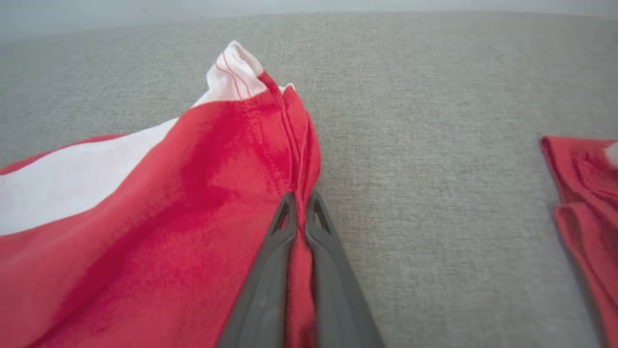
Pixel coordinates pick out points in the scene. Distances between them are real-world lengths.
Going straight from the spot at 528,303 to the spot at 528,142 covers 0.086 meters.
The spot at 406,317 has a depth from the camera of 0.100 meters.
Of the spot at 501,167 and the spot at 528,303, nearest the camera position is the spot at 528,303.
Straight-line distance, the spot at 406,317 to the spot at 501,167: 0.093 meters.
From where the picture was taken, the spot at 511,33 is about 0.173 meters away.
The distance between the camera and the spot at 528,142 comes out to 0.128 meters.
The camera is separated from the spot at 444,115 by 0.138 meters.
